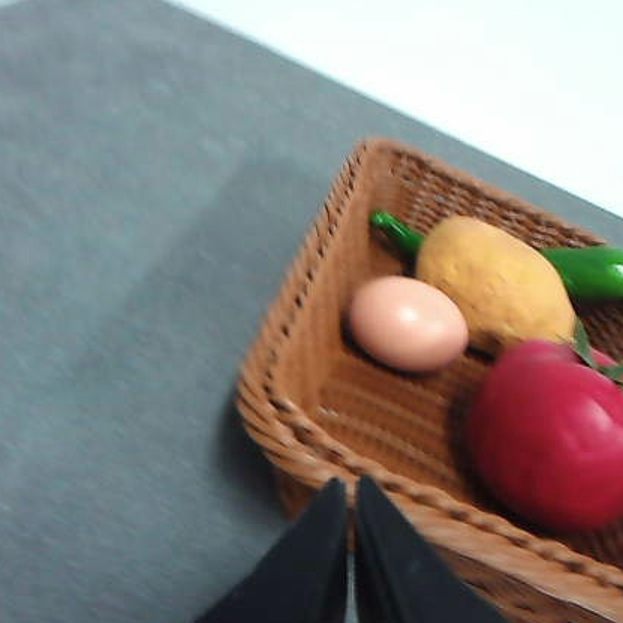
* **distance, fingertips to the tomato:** 5.7 in.
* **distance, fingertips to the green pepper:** 12.3 in.
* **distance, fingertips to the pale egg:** 7.6 in.
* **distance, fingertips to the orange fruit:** 9.3 in.
